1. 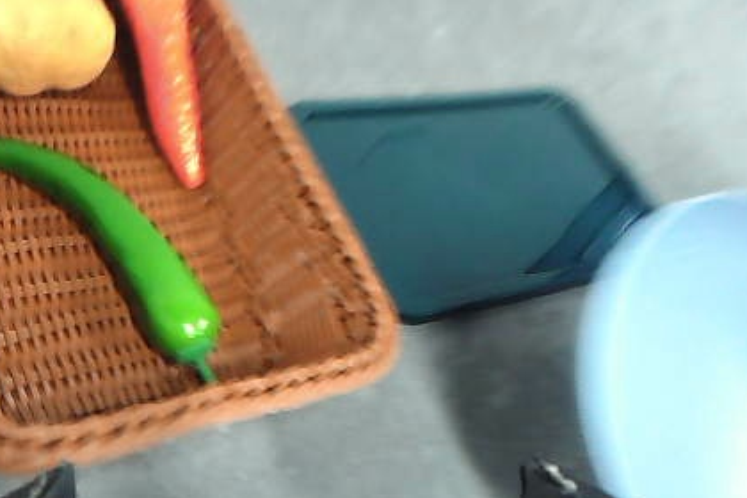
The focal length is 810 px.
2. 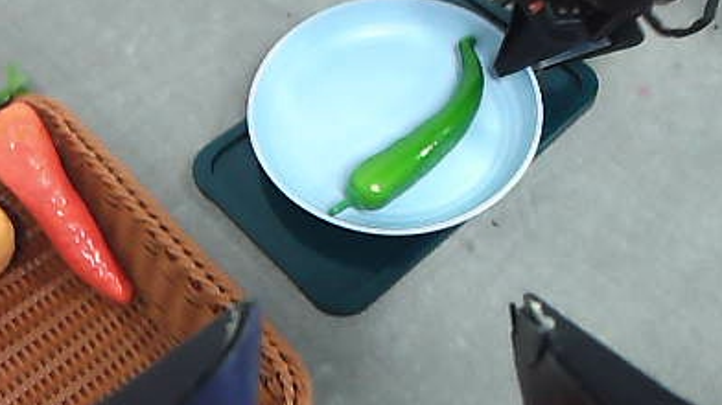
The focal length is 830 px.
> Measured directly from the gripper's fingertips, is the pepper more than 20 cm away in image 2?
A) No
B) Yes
B)
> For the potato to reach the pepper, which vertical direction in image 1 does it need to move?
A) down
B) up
A)
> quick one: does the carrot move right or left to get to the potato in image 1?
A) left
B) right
A)
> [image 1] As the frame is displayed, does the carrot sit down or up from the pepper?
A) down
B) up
B)
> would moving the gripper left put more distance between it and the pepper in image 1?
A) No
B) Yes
A)
